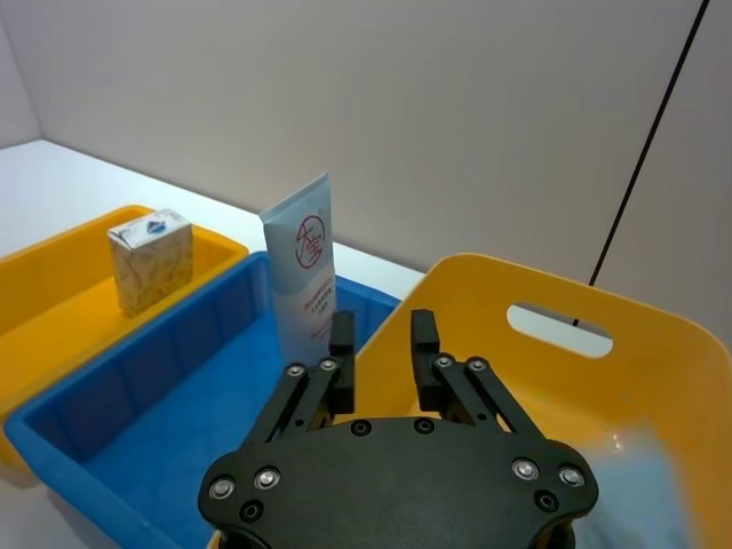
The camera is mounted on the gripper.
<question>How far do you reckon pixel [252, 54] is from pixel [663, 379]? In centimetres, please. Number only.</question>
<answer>47.7</answer>
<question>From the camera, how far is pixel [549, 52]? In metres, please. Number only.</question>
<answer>0.347</answer>
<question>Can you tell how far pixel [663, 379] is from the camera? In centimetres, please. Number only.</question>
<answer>27.2</answer>
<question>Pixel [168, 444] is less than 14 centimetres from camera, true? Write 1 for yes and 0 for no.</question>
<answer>0</answer>
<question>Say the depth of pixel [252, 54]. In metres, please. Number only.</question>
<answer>0.481</answer>
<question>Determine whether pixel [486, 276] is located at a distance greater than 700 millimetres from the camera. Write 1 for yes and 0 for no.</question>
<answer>0</answer>
